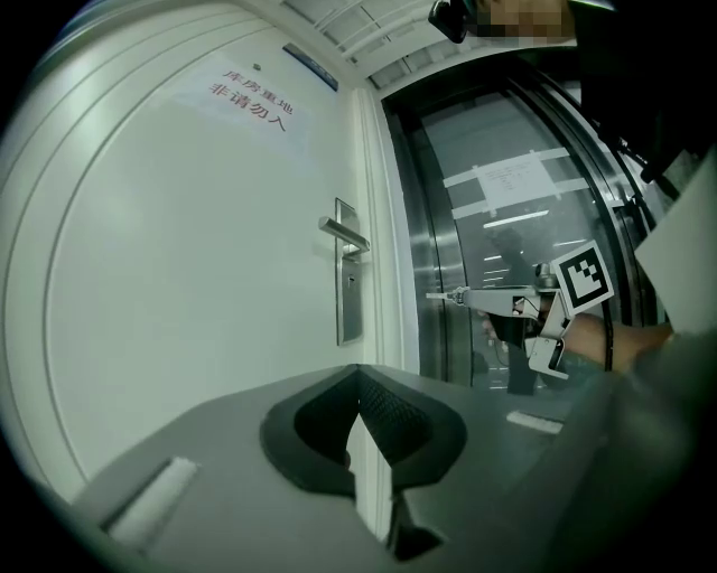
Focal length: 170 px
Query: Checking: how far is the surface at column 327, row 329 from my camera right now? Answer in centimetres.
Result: 30.8 centimetres
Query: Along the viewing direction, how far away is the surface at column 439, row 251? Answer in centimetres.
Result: 70.5 centimetres
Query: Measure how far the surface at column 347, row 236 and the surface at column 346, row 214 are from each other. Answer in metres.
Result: 0.130 metres
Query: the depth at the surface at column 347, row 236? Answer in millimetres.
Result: 301 millimetres
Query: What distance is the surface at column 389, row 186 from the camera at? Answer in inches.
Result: 20.5 inches
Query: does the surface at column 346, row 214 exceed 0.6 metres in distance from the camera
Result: No
